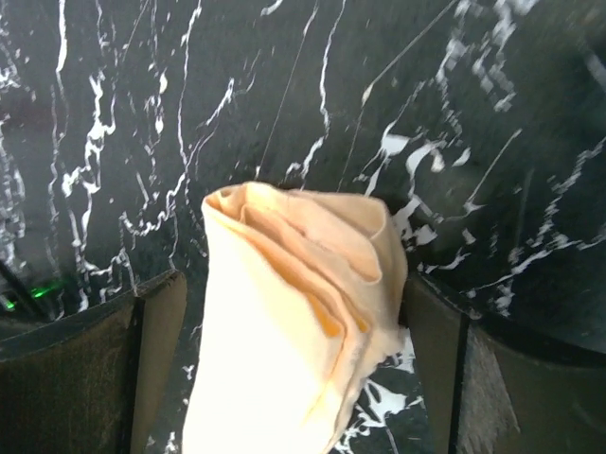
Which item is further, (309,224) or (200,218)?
(200,218)

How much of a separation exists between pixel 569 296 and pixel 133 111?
0.716 ft

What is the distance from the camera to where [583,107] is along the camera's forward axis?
0.106m

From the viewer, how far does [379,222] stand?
14.4 centimetres

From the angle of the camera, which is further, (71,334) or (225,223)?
(225,223)

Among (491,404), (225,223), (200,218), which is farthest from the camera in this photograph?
(200,218)

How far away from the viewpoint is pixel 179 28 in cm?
18.6

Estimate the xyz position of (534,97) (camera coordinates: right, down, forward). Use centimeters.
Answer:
(6.5, -3.6, 11.2)

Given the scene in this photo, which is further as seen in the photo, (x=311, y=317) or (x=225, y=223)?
(x=225, y=223)

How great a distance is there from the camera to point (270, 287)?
0.153 m

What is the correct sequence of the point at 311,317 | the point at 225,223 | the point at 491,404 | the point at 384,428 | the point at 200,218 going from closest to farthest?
1. the point at 491,404
2. the point at 311,317
3. the point at 225,223
4. the point at 384,428
5. the point at 200,218

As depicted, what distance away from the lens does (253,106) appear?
0.174 meters

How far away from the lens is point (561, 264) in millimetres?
121

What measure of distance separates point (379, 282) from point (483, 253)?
3.6 centimetres

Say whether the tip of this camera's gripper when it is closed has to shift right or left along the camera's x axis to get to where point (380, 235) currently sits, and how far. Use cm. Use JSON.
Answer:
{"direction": "right", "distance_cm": 3.0}

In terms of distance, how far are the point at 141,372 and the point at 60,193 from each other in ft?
0.836

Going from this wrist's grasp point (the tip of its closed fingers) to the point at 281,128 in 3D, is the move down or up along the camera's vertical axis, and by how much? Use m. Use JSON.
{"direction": "up", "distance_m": 0.060}

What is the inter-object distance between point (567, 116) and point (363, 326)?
89 mm

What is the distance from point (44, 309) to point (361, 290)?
406 millimetres

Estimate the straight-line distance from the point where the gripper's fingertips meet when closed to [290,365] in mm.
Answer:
36

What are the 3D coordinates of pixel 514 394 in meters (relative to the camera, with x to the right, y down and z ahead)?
(0.036, 0.029, 0.068)

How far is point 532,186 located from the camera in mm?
119

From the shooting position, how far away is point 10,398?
0.207ft

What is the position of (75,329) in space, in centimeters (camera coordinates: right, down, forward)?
(-5.0, 2.2, 9.0)

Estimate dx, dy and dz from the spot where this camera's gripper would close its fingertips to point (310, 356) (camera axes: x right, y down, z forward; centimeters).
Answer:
(0.6, 2.8, 0.1)

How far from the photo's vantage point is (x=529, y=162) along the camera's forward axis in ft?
0.387

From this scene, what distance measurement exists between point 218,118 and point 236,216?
5.1 centimetres
